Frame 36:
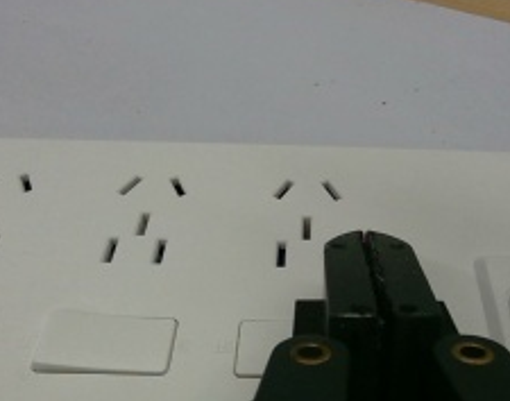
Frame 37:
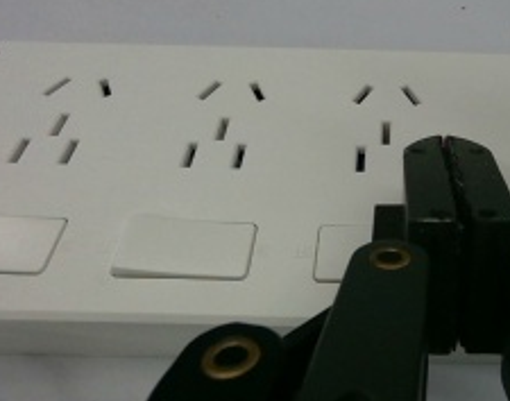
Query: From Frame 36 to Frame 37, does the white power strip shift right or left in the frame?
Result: right
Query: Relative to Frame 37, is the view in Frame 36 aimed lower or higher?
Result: higher
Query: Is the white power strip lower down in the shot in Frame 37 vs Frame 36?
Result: no
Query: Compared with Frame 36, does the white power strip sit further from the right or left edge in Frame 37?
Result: left
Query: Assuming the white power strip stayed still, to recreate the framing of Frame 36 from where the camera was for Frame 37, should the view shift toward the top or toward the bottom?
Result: toward the top
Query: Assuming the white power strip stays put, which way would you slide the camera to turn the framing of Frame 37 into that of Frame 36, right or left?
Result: right
